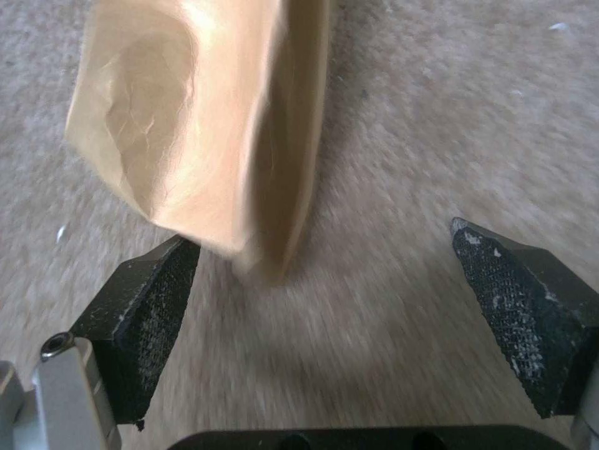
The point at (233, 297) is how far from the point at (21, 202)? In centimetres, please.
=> The distance of the point at (21, 202) from the point at (233, 297) is about 12.2 cm.
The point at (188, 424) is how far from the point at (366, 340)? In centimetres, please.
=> The distance of the point at (366, 340) from the point at (188, 424) is about 7.7 cm.
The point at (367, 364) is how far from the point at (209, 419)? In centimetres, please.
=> The distance of the point at (209, 419) from the point at (367, 364) is about 6.6 cm.
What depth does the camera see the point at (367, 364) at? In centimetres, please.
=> Relative to the camera, the point at (367, 364) sits at a depth of 12.1 cm.
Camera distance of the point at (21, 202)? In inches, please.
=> The z-distance from the camera to the point at (21, 202) is 6.2 in.
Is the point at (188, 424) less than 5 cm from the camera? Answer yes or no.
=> No
